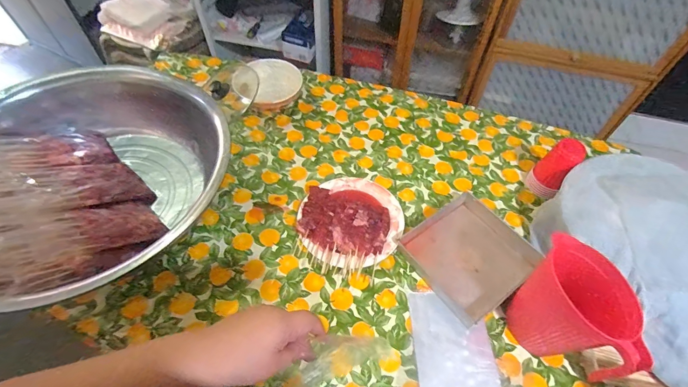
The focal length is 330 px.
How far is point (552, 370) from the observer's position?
61.8 centimetres

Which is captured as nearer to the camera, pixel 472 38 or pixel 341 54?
pixel 472 38

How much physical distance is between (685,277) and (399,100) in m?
0.81

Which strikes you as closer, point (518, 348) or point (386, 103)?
point (518, 348)

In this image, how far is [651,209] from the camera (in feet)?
2.09

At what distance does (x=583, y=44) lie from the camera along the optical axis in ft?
3.53

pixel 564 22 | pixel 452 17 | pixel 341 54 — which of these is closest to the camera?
pixel 564 22

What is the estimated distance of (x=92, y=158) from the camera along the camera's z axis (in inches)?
33.13

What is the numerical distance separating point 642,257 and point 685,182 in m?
0.21

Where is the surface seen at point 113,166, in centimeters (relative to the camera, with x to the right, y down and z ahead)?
(-55.2, -6.4, 83.4)

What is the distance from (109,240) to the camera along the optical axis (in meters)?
0.69

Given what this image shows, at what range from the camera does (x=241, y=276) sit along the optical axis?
73.7 centimetres

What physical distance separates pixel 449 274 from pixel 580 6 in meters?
0.94

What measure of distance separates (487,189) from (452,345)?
0.42 metres

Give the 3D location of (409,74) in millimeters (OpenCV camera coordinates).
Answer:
(276, -490, 1370)

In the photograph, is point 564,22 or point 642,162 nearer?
point 642,162

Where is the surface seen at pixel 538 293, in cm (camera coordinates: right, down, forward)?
(33.9, 17.5, 55.8)

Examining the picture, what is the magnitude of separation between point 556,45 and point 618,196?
0.70 meters

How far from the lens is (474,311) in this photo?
679 millimetres

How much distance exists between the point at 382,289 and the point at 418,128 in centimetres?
51.3

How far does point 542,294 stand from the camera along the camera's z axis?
1.786 feet

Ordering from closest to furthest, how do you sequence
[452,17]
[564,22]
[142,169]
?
[142,169], [564,22], [452,17]

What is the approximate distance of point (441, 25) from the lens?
121.7 centimetres
